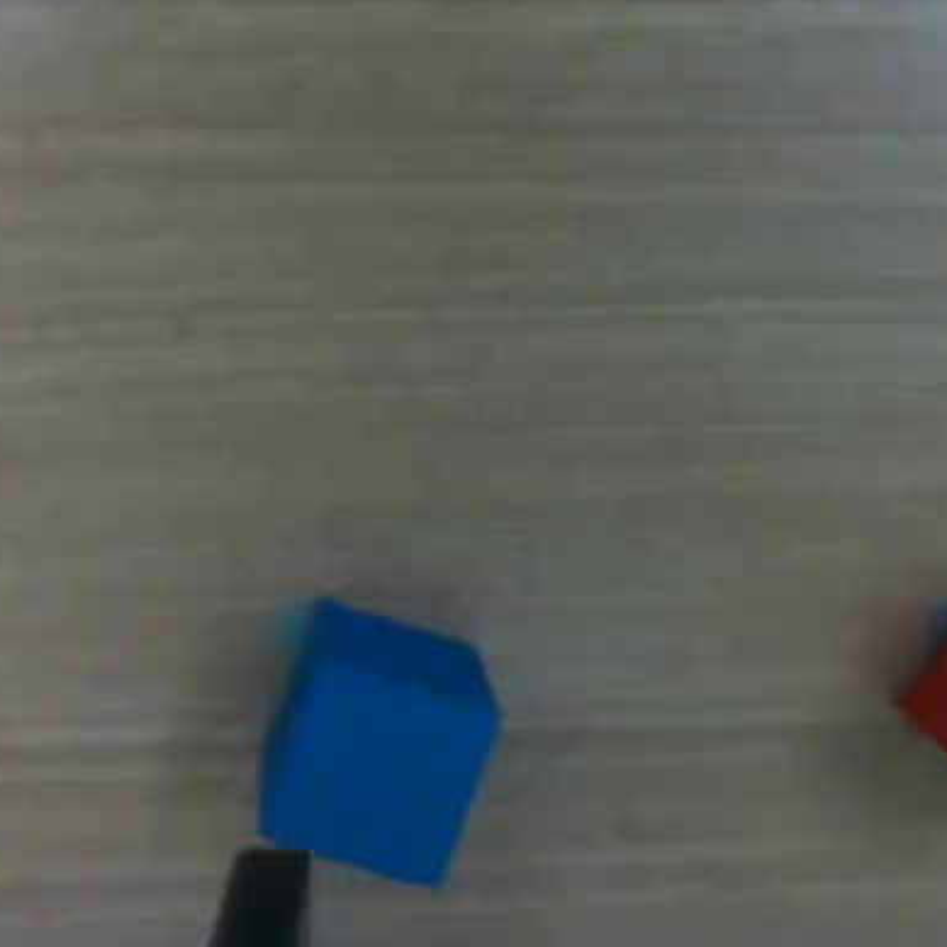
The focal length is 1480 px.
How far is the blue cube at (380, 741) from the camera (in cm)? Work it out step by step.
Real size ≈ 3.4 cm
Edges: (343, 860), (417, 629)
Size in the image = √((417 − 343)² + (860 − 629)²) = 243 px
Depth = focal length × real size / size in the image = 1480 × 3.4 / 243 = 20.7 cm
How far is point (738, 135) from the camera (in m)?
0.211
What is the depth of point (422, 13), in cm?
20.5
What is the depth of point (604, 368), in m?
0.214
